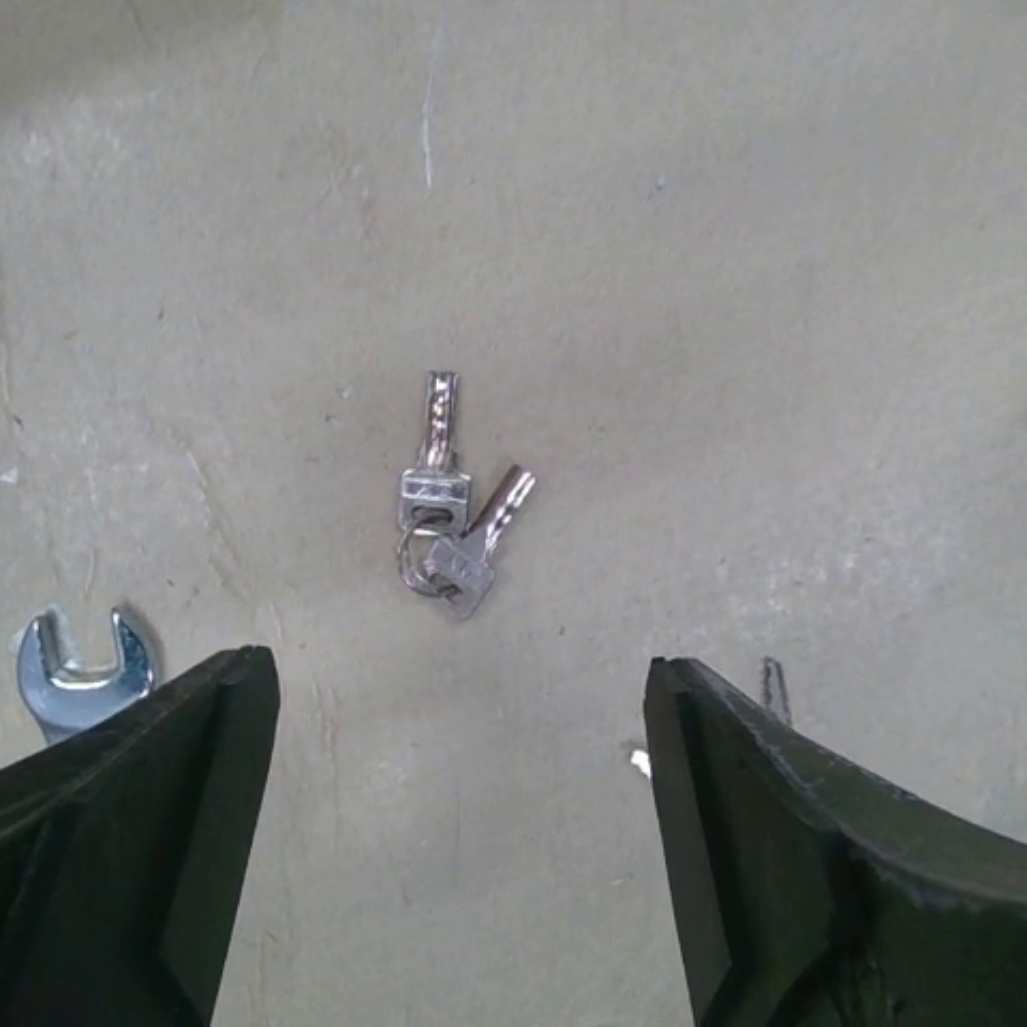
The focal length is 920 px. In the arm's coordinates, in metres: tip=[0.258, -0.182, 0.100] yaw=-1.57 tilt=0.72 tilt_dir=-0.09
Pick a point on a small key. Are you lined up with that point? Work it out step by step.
Small key: at (435, 486)
Where the gripper would land if lowered vertically: (444, 573)
Offset right in the image ≈ -0.002 m
Offset up in the image ≈ 0.022 m
Image right, in the arm's axes = (cos(yaw), sin(yaw)) = (cos(-1.57), sin(-1.57)) = (0.001, -1.000)
Image up, in the arm's axes = (-sin(yaw), cos(yaw)) = (1.000, 0.001)
Move = offset right · image right + offset up · image up = -0.002 · (0.001, -1.000) + 0.022 · (1.000, 0.001) = (0.022, 0.002) m
Goal = tip + move = (0.258, -0.182) + (0.022, 0.002) = (0.280, -0.180) m
Distance to move = √(0.022² + 0.002²) = 0.022 m
Lined up (within 0.02 m)? 0.022 ≥ 0.02, so no
